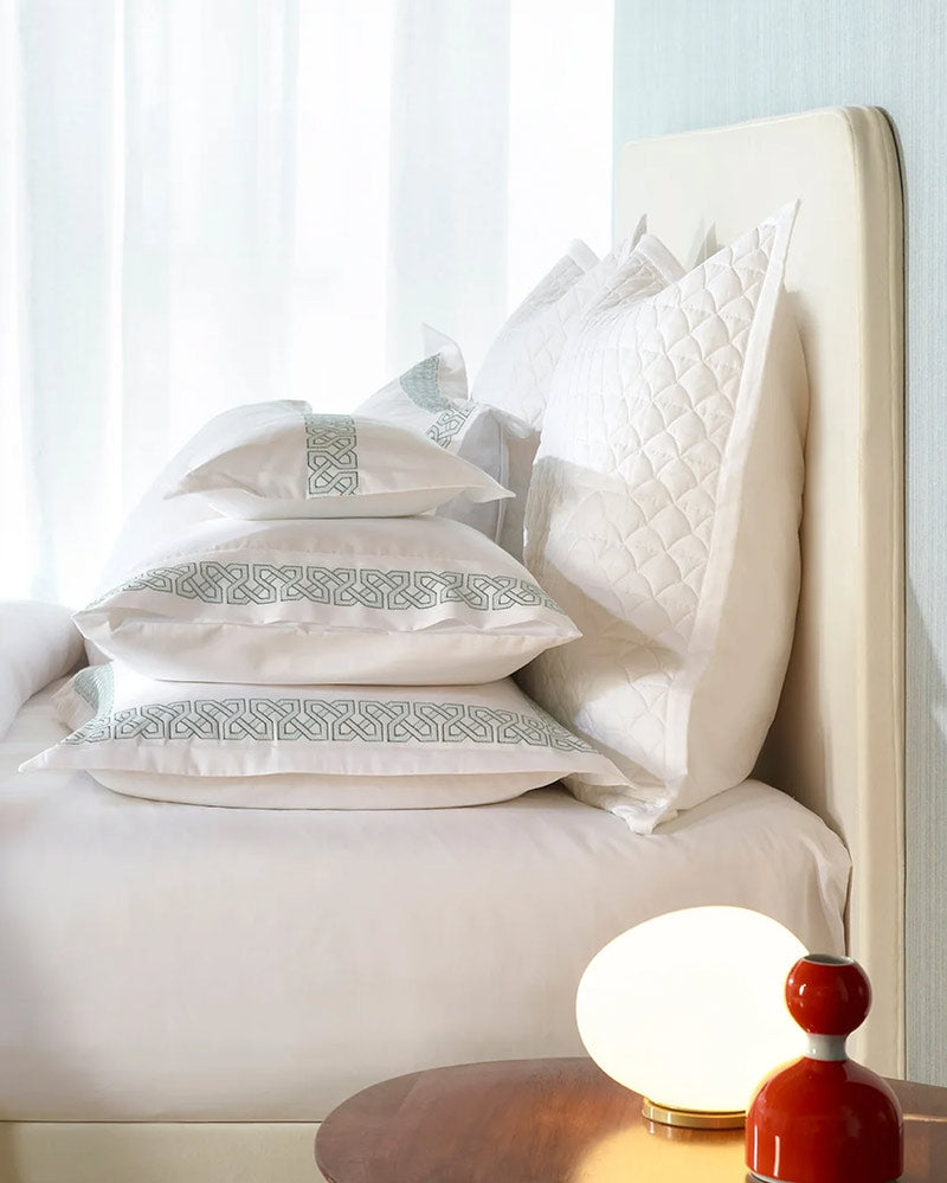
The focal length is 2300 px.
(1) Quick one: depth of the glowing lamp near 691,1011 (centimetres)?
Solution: The glowing lamp near 691,1011 sits about 197cm away.
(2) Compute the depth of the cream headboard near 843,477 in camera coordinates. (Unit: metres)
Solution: Looks like 2.47m.
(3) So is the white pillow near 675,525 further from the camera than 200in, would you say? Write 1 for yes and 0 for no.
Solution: 0
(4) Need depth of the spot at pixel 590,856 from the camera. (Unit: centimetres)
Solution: Around 239cm.
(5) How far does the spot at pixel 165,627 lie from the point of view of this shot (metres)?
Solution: Approximately 2.46m.
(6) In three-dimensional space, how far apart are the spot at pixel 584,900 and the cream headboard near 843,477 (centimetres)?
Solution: Roughly 53cm in a straight line.
